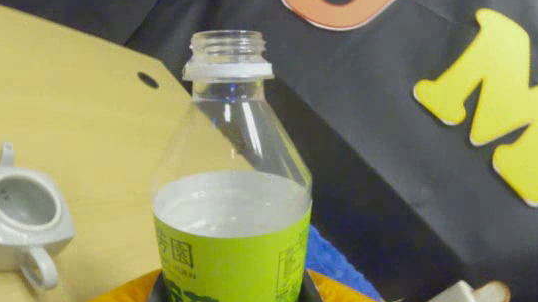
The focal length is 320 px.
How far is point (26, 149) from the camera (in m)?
0.33
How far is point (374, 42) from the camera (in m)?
0.59
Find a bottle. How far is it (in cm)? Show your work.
Position in the image: (231, 175)
Opposite edges: (154, 211), (309, 204)
Size in the image = sqrt((309 - 154)^2 + (211 - 204)^2) = 155 px
True size: about 5.6 cm
Distance = focal length * true size / size in the image = 320 * 5.6 / 155 = 11.6 cm
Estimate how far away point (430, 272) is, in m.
0.45
